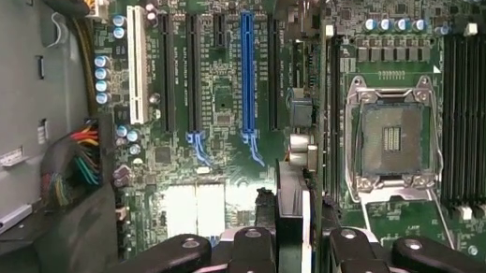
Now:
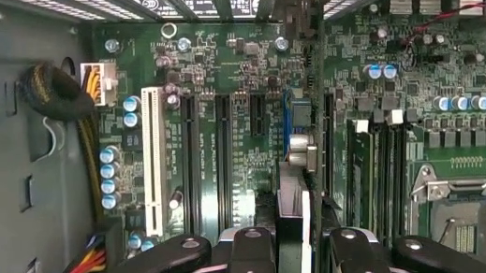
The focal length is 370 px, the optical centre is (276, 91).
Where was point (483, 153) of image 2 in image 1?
[405, 68]
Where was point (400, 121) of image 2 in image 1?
[331, 33]
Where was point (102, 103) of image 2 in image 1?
[96, 15]
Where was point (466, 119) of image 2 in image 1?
[391, 39]
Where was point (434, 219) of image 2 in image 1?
[365, 120]
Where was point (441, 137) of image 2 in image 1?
[368, 53]
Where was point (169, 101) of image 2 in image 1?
[149, 17]
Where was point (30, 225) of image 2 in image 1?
[42, 92]
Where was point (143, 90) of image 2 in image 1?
[128, 7]
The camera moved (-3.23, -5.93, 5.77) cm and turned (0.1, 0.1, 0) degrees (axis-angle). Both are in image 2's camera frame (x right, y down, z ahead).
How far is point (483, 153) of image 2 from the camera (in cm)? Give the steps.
In image 1: (405, 68)
Lens distortion: small
With the camera's turn undone = (405, 68) rotated by (-0.1, -0.1, 0) degrees = (404, 69)
Parallax in y = 69 - 153 = -84 px
Pixels from centre = 69 - 91 = -22 px
Depth = (focal length × move down - pixels from centre × move ahead) / parallax = (370 × (-5.93) - (-22) × 5.77) / (-84) = (-2194.1 - (-126.94)) / (-84) = -2067.16 / (-84) = 24.6 cm
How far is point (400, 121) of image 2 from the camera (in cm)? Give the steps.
In image 1: (331, 33)
Lens distortion: small
With the camera's turn undone = (331, 33) rotated by (-0.1, -0.1, 0) degrees = (330, 34)
Parallax in y = 34 - 121 = -87 px
Pixels from centre = 34 - 91 = -57 px
Depth = (focal length × move down - pixels from centre × move ahead) / parallax = (370 × (-5.93) - (-57) × 5.77) / (-87) = (-2194.1 - (-328.89)) / (-87) = -1865.21 / (-87) = 21.4 cm
